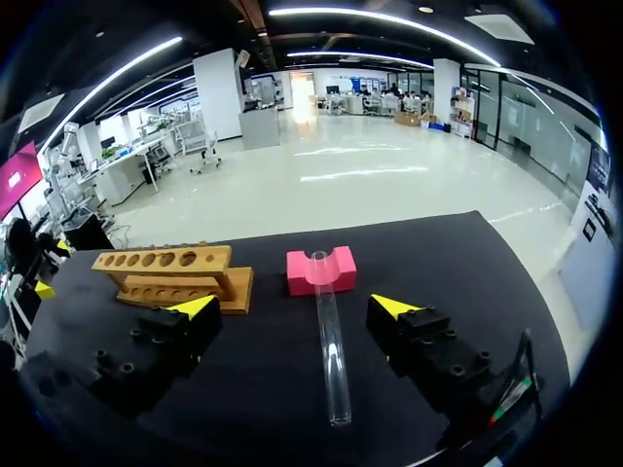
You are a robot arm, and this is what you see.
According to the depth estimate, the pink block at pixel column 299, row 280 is twenty-three centimetres from the camera.
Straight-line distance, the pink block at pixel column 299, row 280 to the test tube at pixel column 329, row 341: eight centimetres.
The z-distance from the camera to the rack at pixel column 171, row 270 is eighteen centimetres.
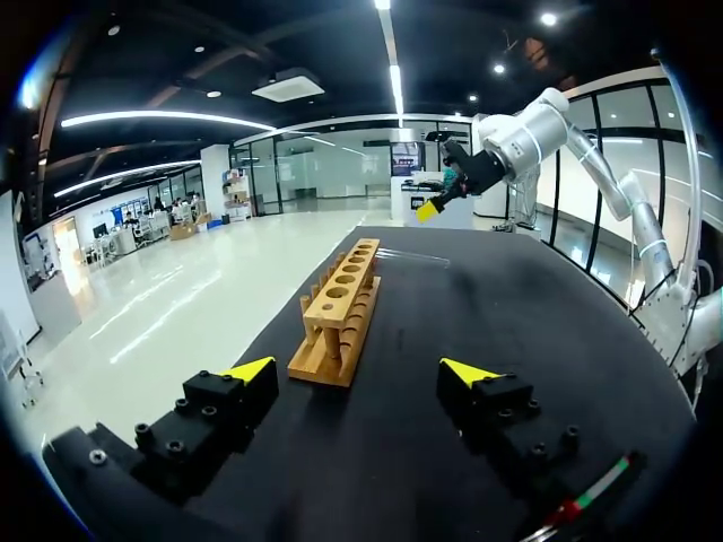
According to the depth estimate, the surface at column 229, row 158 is five hundred thirty-three centimetres from the camera.
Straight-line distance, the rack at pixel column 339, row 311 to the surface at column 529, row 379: twenty-two centimetres.
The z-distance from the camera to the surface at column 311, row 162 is five hundred fifty-one centimetres.
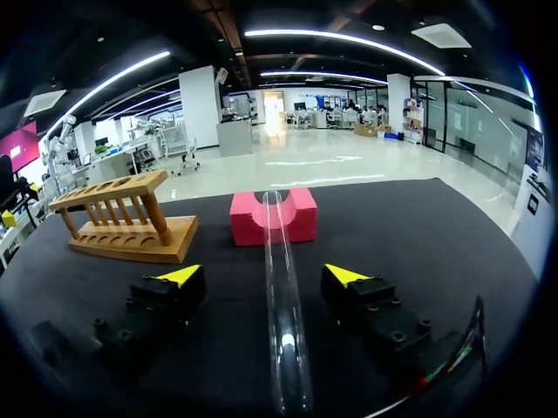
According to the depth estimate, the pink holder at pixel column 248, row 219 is sixteen centimetres from the camera.
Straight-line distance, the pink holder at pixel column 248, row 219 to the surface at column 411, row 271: sixteen centimetres.
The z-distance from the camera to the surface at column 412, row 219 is nineteen centimetres.
